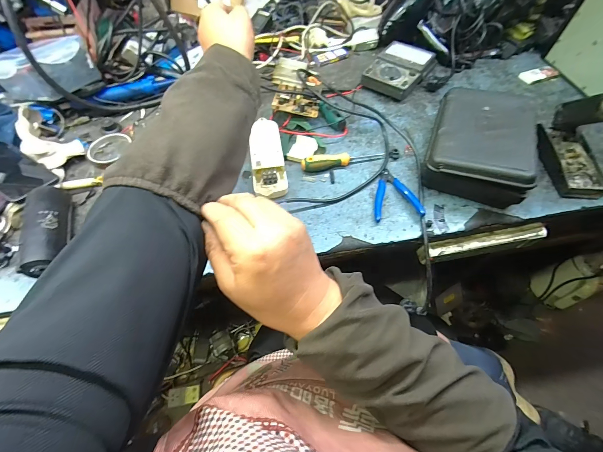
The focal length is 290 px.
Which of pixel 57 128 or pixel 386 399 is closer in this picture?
pixel 386 399

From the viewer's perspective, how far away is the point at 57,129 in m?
0.608

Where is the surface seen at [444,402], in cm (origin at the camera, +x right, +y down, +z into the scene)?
(12.6, 15.7, 25.3)

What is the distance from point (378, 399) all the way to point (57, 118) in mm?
839

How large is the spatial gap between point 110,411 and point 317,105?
1.952 feet

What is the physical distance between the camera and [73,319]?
163mm

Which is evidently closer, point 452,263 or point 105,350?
point 105,350

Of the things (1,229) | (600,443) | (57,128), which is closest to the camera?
(1,229)

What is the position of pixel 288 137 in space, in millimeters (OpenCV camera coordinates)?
(-26, -180, 581)

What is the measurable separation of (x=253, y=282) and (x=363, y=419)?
201 mm

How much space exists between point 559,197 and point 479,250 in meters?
0.171

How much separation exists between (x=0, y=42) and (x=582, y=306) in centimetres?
210.7

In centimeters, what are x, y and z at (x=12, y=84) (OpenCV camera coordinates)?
(-63.3, -30.9, 62.5)

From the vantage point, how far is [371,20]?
76.9 cm

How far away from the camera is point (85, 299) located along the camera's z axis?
0.563 feet

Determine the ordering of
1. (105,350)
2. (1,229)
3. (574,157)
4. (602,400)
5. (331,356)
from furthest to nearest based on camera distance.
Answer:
(602,400), (574,157), (1,229), (331,356), (105,350)

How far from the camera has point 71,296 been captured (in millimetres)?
171

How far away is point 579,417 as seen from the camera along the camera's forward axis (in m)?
1.023

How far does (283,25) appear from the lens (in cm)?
75.1

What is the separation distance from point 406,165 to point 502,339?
100.0cm

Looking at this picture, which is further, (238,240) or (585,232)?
(585,232)

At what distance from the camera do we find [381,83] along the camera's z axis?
0.646 metres

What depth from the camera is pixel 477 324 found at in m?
1.117
